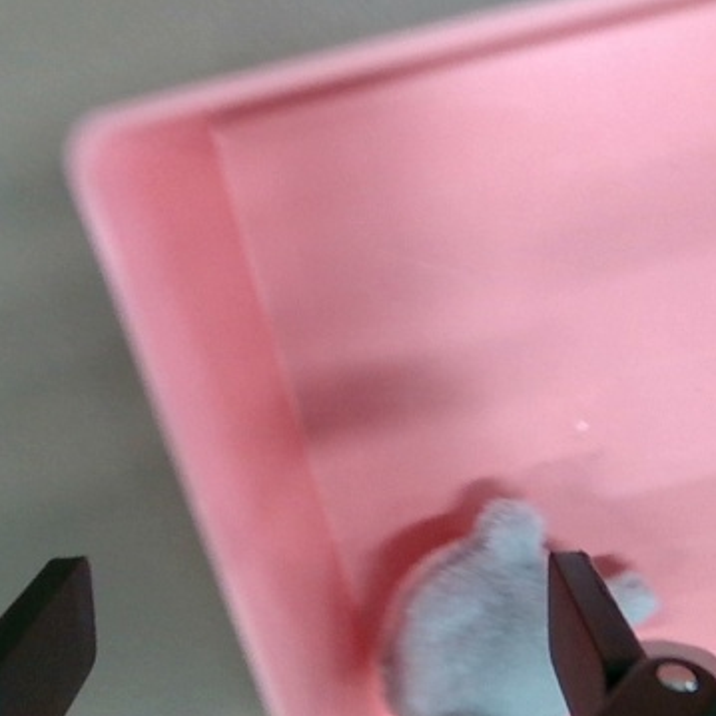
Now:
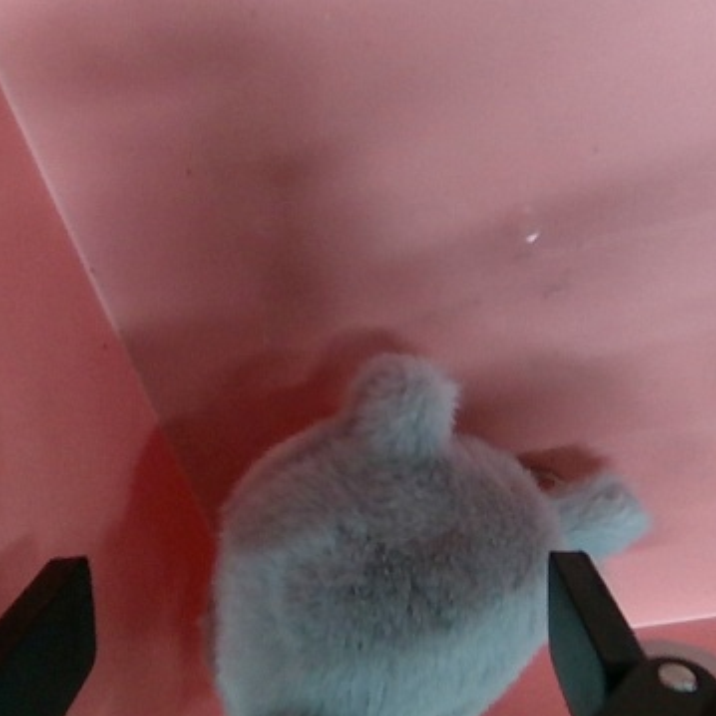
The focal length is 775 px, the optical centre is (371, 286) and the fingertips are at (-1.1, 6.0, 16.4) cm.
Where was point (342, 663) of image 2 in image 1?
[493, 682]
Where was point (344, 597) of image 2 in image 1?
[492, 643]
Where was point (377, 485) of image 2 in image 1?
[504, 578]
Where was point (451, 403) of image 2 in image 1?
[541, 528]
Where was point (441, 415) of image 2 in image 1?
[537, 536]
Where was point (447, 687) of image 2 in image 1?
[549, 697]
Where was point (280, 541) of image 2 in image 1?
[448, 612]
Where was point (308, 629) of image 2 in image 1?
[471, 663]
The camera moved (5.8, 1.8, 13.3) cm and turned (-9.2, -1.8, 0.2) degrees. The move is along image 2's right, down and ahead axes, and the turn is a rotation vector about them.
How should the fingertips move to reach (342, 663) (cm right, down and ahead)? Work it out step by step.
Match in image 1: (493, 682)
Lens distortion: small
With the camera's turn undone = (493, 682) rotated by (9.2, 1.8, -0.2) degrees = (510, 537)
Disparity in x = 510 − 342 = 168 px
Pixels from centre = 510 − 371 = 139 px
Depth = (focal length × move right − pixels from centre × move ahead) / disparity = (775 × 5.8 − 139 × 13.3) / 168 = (4495 − 1848.7) / 168 = 2646.3 / 168 = 15.8 cm
Right of the camera = (x − centre x) × depth / focal length = (342 − 371) × 15.8 / 775 = -0.6 cm
Down from the camera = (y − centre y) × depth / focal length = (663 − 286) × 15.8 / 775 = 7.7 cm
Offset = (right, down, depth) − fingertips = (-0.6, 7.7, 15.8) − (-1.1, 6.0, 16.4) = (0.5, 1.7, -0.6) cm
Would closing now pinch that exact spot? maybe
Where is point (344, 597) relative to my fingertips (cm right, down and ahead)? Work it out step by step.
Match in image 1: (492, 643)
Lens distortion: small
With the camera's turn undone = (492, 643) rotated by (9.2, 1.8, -0.2) degrees = (510, 502)
Disparity in x = 510 − 344 = 166 px
Pixels from centre = 510 − 371 = 139 px
Depth = (focal length × move right − pixels from centre × move ahead) / disparity = (775 × 5.8 − 139 × 13.3) / 166 = (4495 − 1848.7) / 166 = 2646.3 / 166 = 15.9 cm
Right of the camera = (x − centre x) × depth / focal length = (344 − 371) × 15.9 / 775 = -0.6 cm
Down from the camera = (y − centre y) × depth / focal length = (597 − 286) × 15.9 / 775 = 6.4 cm
Offset = (right, down, depth) − fingertips = (-0.6, 6.4, 15.9) − (-1.1, 6.0, 16.4) = (0.5, 0.4, -0.5) cm
Would closing now pinch that exact spot? yes
